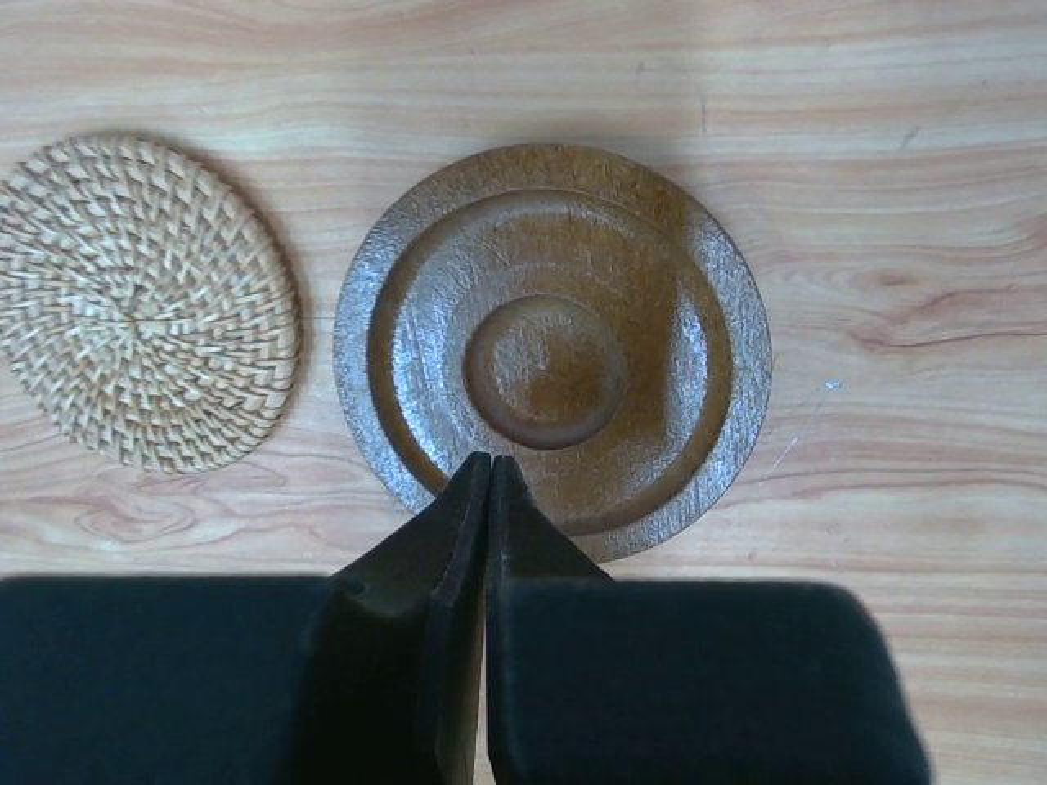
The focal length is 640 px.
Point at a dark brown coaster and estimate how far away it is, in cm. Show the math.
Location: (547, 309)
Edge pixels: (343, 286), (766, 400)
Size in the image = sqrt((766 - 343)**2 + (400 - 286)**2) = 438 px
Physical size ~ 10.8 cm
Depth = focal length * physical size / size in the image = 640 * 10.8 / 438 = 15.8 cm
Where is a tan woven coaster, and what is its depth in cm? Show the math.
Location: (151, 306)
Edge pixels: (149, 143), (149, 468)
Size in the image = 468 - 143 = 325 px
Physical size ~ 9.5 cm
Depth = focal length * physical size / size in the image = 640 * 9.5 / 325 = 18.7 cm
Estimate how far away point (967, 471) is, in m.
0.159
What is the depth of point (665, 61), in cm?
14.2
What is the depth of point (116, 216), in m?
0.170
